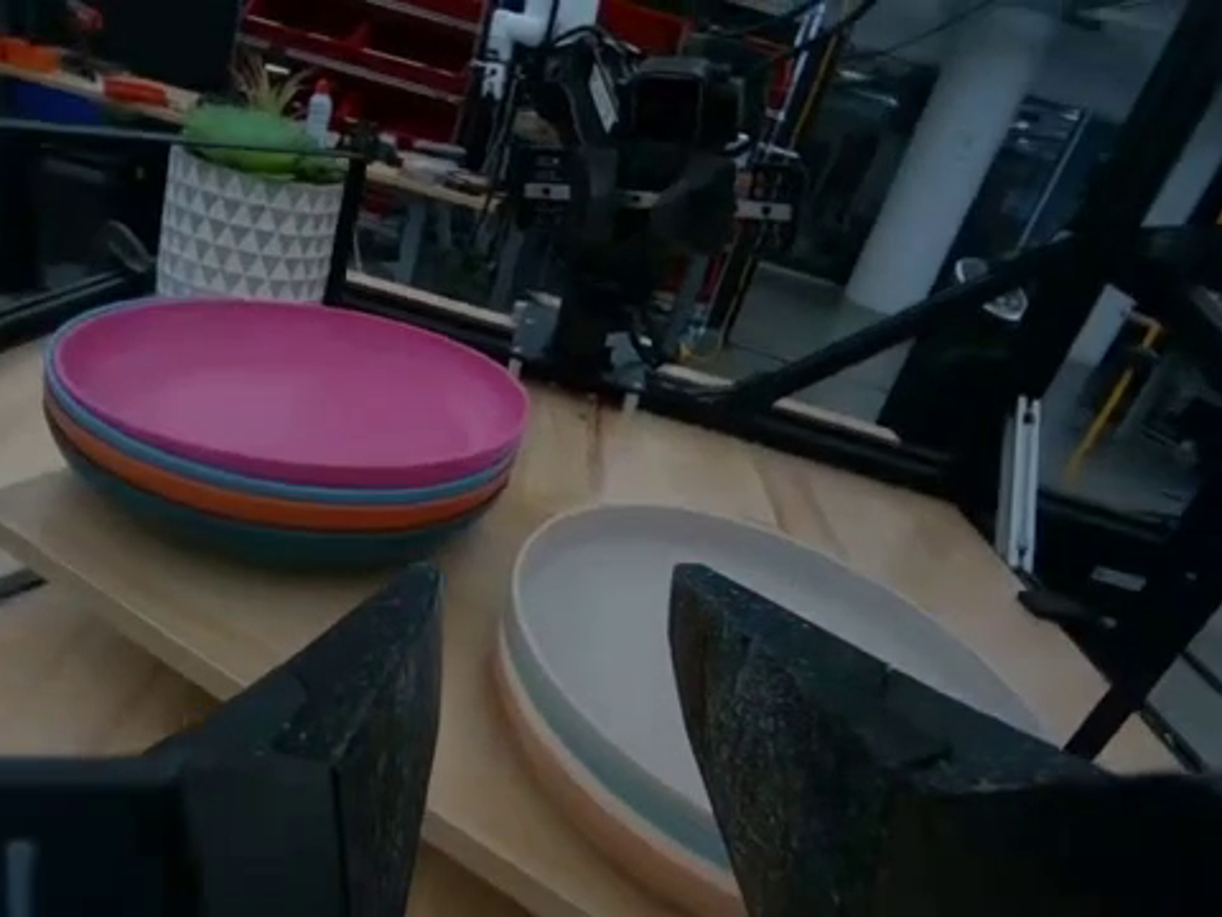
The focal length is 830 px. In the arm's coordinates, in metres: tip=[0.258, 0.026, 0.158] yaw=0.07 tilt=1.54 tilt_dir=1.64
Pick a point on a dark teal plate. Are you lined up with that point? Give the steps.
Dark teal plate: pixel (294, 548)
Where the gripper would land if lowered vertically: below the image
Error right in the image ≈ -0.059 m
Error up in the image ≈ 0.161 m
Image right, in the arm's axes = (cos(yaw), sin(yaw)) = (cos(0.07), sin(0.07)) = (0.998, 0.070)
Image up, in the arm's axes = (-sin(yaw), cos(yaw)) = (-0.070, 0.998)
Move = error right · image right + error up · image up = -0.059 · (0.998, 0.070) + 0.161 · (-0.070, 0.998) = (-0.070, 0.157) m
New position = tip + move = (0.258, 0.026) + (-0.070, 0.157) = (0.188, 0.183) m
Distance to move = √((-0.070)² + 0.157²) = 0.172 m
Lined up (within 0.02 m)? 0.172 ≥ 0.02, so no
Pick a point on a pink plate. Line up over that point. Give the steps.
Pink plate: pixel (294, 393)
Where the gripper would land if lowered vertically: below the image
Error right in the image ≈ -0.088 m
Error up in the image ≈ 0.272 m
Image right, in the arm's axes = (cos(yaw), sin(yaw)) = (cos(0.07), sin(0.07)) = (0.998, 0.070)
Image up, in the arm's axes = (-sin(yaw), cos(yaw)) = (-0.070, 0.998)
Move = error right · image right + error up · image up = -0.088 · (0.998, 0.070) + 0.272 · (-0.070, 0.998) = (-0.107, 0.265) m
New position = tip + move = (0.258, 0.026) + (-0.107, 0.265) = (0.151, 0.291) m
Distance to move = √((-0.107)² + 0.265²) = 0.286 m
Lined up already (within 0.02 m)? 0.286 ≥ 0.02, so no
